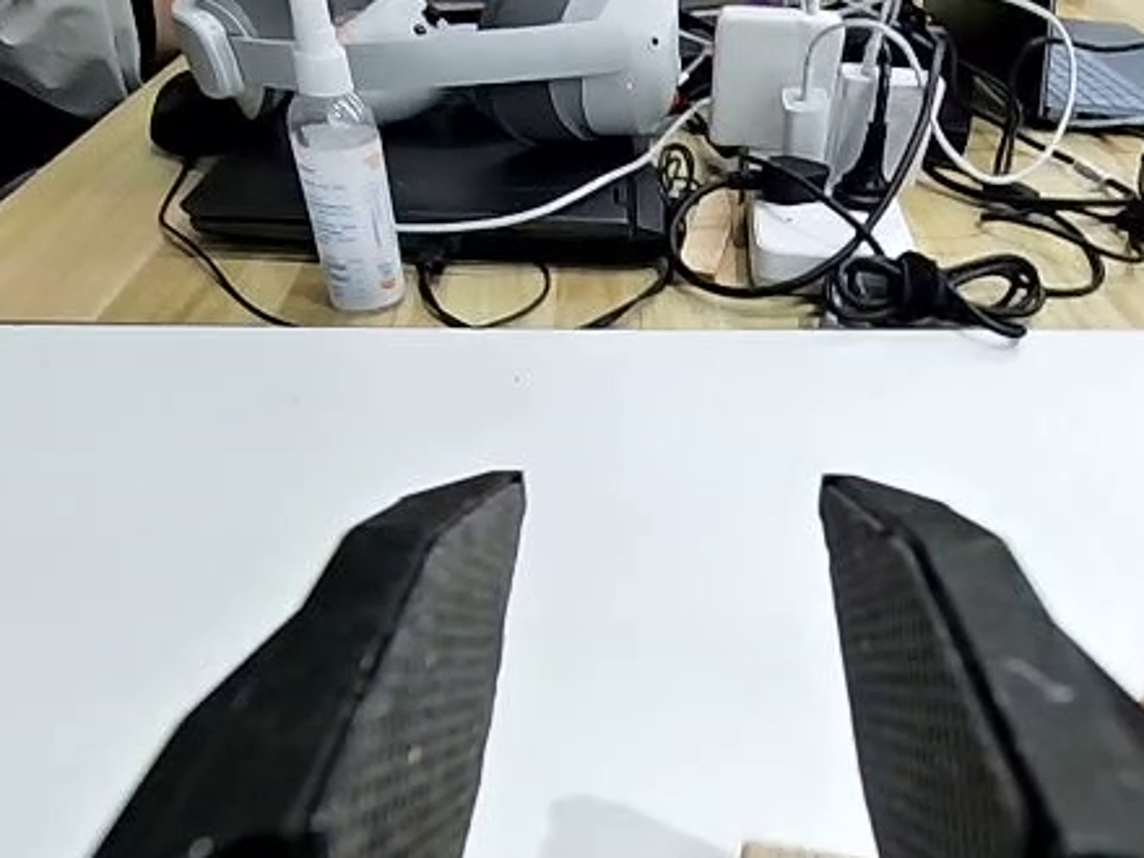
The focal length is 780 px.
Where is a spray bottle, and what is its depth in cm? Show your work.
Position in the image: (344, 141)
Endpoints: (293, 160), (380, 140)
Size in pixels = sqrt((380 - 293)^2 + (160 - 140)^2) = 89 px
Actual size ≈ 3.9 cm
Depth = focal length * actual size / size in pixels = 780 * 3.9 / 89 = 34.2 cm
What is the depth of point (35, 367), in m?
0.345
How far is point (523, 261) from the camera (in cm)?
45.7
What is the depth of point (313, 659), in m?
0.062
